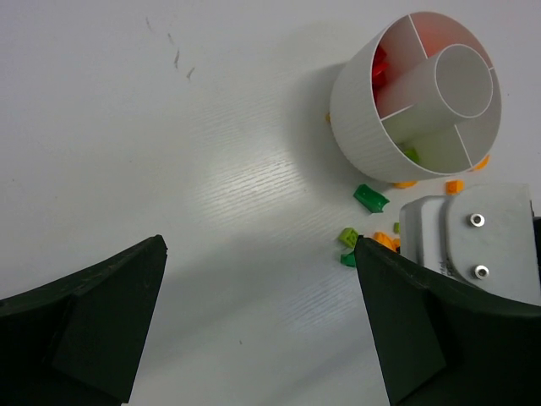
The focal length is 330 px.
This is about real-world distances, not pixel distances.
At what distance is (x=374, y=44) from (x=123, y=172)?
24.2 centimetres

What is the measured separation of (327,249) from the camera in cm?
34.8

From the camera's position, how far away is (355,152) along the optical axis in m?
0.32

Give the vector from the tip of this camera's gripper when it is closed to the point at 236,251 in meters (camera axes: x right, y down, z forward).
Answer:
(-0.029, 0.028, 0.168)

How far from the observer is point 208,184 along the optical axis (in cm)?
31.3

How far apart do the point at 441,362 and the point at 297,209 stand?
26.8 centimetres

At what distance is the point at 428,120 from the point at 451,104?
0.04 metres

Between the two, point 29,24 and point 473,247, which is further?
point 29,24

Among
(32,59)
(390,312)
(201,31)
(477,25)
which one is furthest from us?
(477,25)

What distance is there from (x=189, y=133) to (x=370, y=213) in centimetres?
21.0

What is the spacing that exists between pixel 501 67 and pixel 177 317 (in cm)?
51.7

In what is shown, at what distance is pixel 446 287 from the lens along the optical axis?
86 mm

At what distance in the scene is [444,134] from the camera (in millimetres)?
306

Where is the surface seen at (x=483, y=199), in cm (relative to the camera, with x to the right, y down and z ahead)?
(8.1, -0.2, 12.6)

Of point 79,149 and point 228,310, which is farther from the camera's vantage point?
point 228,310

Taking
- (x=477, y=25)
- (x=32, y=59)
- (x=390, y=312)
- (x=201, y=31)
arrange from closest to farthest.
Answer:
(x=390, y=312), (x=32, y=59), (x=201, y=31), (x=477, y=25)

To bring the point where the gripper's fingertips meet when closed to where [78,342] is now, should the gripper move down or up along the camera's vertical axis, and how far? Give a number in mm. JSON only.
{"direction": "down", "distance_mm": 17}

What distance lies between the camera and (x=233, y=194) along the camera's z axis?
32.0 centimetres

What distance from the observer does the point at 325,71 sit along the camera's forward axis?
0.36 meters

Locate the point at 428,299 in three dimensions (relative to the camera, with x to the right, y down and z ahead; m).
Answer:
(0.038, 0.024, 0.080)

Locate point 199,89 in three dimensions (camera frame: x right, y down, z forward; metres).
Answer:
(-0.071, -0.109, 0.316)

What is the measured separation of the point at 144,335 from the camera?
0.13 meters

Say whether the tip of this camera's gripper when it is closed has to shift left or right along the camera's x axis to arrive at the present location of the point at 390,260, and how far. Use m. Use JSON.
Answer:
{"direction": "right", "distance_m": 0.046}

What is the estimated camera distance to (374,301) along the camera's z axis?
4.88 inches

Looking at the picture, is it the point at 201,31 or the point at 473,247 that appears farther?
the point at 201,31

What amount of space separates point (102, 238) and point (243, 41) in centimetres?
23.0

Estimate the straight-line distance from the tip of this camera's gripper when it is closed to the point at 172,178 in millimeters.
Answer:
181
